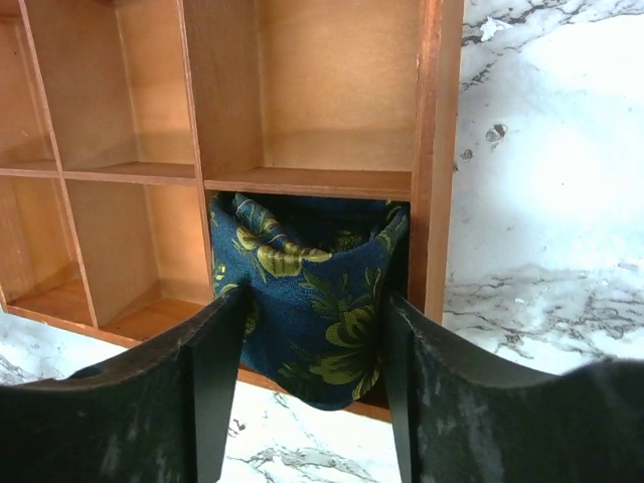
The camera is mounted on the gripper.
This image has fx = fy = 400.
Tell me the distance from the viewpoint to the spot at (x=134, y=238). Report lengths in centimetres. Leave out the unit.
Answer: 22.4
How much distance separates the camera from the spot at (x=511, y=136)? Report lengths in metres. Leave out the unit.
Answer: 0.148
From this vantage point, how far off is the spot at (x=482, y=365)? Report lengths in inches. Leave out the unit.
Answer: 2.9
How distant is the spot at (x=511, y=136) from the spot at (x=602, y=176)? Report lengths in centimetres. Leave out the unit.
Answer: 3.4
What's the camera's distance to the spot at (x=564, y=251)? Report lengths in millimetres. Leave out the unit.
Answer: 152
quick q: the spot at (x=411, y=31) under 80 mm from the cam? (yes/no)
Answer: No.
